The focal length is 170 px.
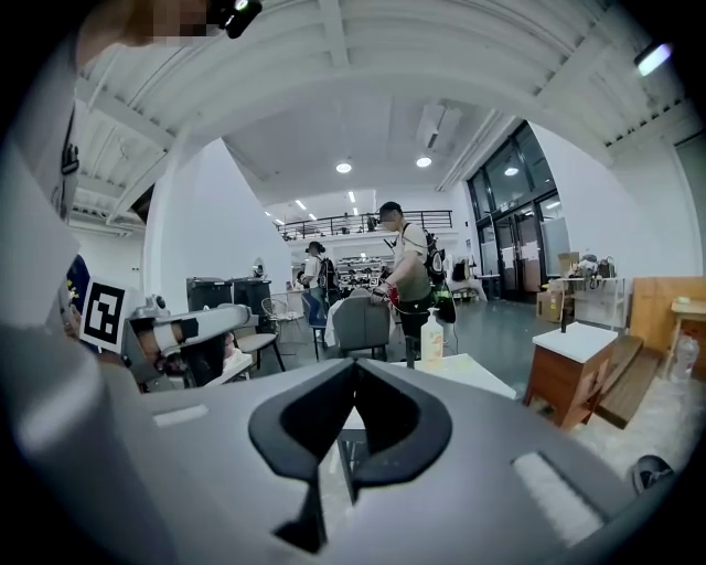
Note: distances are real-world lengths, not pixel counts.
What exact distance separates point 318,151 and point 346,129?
1412mm

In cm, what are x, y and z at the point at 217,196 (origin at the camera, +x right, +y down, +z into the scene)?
(-229.7, -132.3, 210.7)

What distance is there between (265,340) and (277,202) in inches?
316.75

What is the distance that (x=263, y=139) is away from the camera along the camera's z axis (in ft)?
13.476

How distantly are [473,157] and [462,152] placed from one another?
40.5 centimetres

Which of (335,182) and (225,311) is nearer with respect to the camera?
(225,311)

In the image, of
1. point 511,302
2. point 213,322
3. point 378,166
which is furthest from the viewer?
point 378,166

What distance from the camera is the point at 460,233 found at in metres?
5.816

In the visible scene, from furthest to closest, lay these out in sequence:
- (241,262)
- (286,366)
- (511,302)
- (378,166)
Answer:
(378,166) > (511,302) > (241,262) > (286,366)

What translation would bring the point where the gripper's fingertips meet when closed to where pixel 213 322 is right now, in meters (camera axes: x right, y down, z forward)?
(-0.136, -0.007, 0.026)

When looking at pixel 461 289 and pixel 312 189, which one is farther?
pixel 312 189

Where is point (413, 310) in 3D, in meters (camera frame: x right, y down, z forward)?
(0.465, 0.279, 1.327)

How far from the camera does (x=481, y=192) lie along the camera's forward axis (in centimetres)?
464.0

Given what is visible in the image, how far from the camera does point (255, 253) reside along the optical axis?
3233 mm

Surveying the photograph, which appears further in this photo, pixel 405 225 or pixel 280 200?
pixel 280 200

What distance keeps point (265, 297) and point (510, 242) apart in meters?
6.063

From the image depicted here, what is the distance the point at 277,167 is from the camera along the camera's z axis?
5647 millimetres

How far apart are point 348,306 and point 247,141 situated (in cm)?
652.5

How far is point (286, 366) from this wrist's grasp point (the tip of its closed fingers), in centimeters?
199.4

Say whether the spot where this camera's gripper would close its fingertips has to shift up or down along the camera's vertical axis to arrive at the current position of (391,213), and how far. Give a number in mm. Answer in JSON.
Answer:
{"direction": "up", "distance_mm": 586}

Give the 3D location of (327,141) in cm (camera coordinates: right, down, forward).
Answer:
(-104.5, -470.1, 478.8)

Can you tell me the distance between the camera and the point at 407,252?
1217 mm

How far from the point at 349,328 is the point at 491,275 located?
533.9cm

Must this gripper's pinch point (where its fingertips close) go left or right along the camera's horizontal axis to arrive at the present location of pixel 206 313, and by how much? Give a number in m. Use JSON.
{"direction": "left", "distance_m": 0.140}

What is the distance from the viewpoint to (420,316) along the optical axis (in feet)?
4.310

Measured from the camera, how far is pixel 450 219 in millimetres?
6323

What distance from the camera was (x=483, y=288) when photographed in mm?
4851
